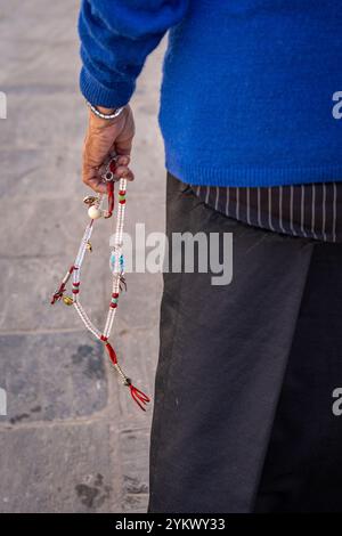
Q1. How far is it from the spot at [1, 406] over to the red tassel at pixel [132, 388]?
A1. 1.5 ft

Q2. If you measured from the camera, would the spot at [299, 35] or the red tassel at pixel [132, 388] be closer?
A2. The spot at [299, 35]

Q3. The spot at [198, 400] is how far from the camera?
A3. 4.6 ft

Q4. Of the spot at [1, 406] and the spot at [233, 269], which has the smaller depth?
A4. The spot at [233, 269]

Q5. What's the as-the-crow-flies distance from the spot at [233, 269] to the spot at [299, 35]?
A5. 0.9 ft

